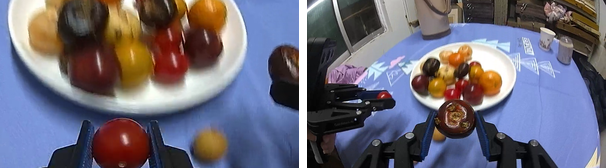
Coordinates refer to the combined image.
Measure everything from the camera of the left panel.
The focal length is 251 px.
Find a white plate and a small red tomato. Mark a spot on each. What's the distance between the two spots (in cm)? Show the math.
White plate: at (225, 81), depth ≈ 20.2 cm
Small red tomato: at (120, 145), depth ≈ 10.3 cm
Offset in the image plane ≈ 9.2 cm
Depth offset = 20.2 - 10.3 = 9.9 cm
Distance = √(offset in the image plane² + depth offset²) = √(9.2² + 9.9²) = 13.5 cm
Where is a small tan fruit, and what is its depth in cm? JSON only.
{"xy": [208, 145], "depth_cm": 18.1}
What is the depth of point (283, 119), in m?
0.221
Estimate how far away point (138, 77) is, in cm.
20.6
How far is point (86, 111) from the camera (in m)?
0.213
